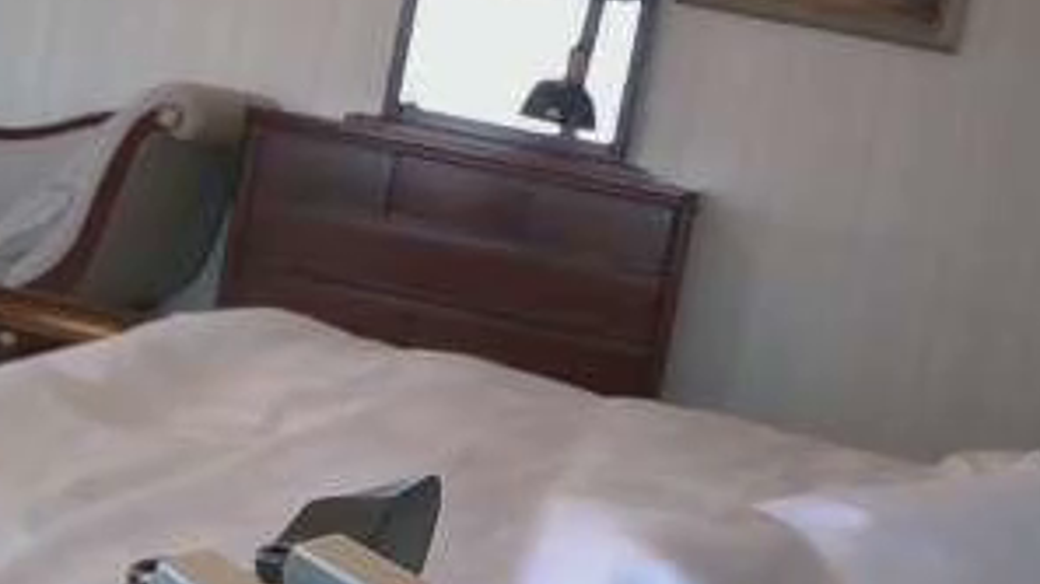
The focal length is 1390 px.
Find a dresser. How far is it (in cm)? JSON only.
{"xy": [523, 257], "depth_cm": 331.9}
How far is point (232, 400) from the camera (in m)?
1.468
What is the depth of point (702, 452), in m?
1.618
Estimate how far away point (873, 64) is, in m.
3.727
